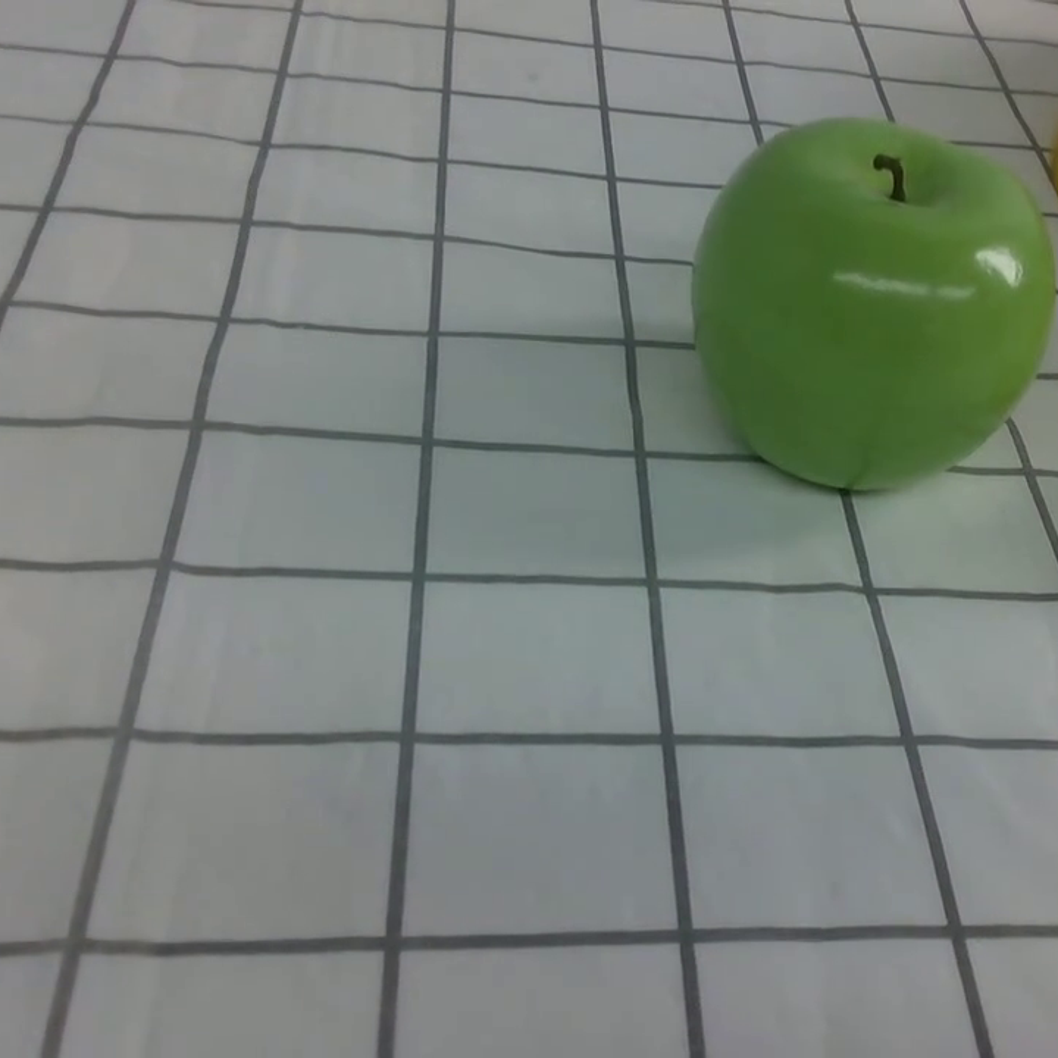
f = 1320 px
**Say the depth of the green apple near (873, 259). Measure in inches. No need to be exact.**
10 in.

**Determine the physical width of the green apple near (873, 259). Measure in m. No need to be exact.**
0.08 m.

